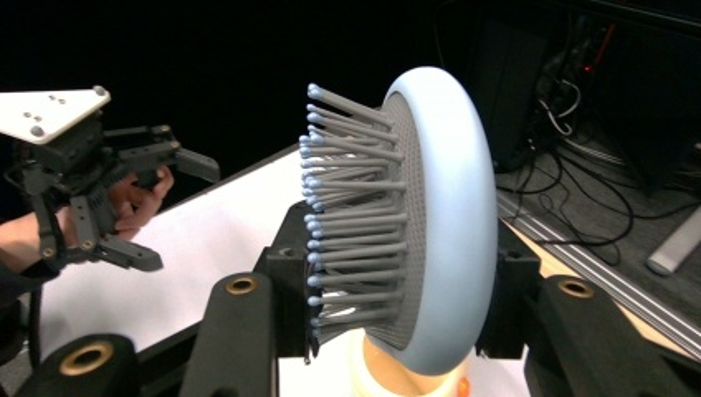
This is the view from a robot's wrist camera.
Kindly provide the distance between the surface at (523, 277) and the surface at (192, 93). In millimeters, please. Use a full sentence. The straight-line distance between the surface at (523, 277) and the surface at (192, 93) is 1044 mm.
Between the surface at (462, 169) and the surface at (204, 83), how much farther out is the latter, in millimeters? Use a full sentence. Along the optical axis, the surface at (204, 83) is offset behind the surface at (462, 169) by 904 mm.
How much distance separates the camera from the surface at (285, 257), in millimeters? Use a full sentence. The surface at (285, 257) has a depth from the camera of 76 mm.
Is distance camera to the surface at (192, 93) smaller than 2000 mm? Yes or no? Yes.
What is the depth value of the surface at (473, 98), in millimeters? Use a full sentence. The depth of the surface at (473, 98) is 1422 mm.
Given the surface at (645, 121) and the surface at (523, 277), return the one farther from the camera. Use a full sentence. Measured from the camera, the farther of the surface at (645, 121) and the surface at (523, 277) is the surface at (645, 121).
